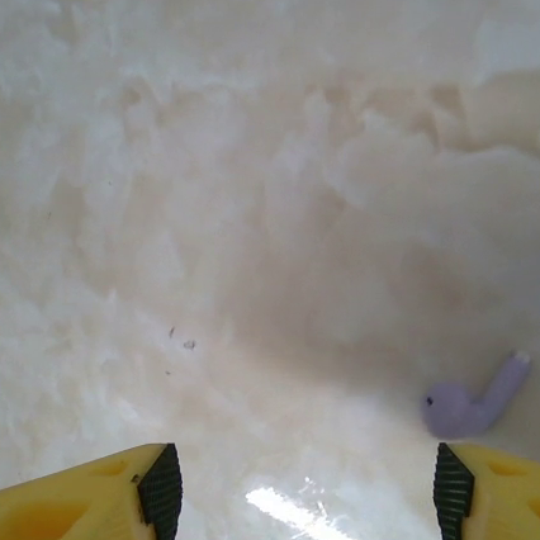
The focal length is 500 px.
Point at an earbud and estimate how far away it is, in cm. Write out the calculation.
Pixel: (453, 415)
Opposite edges: (425, 422), (521, 383)
Size in the image = √((521 - 425)² + (422 - 383)²) = 104 px
Actual size ≈ 2.9 cm
Depth = focal length × actual size / size in the image = 500 × 2.9 / 104 = 13.9 cm
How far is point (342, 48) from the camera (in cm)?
17.0
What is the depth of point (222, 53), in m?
0.192
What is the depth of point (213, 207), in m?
0.185
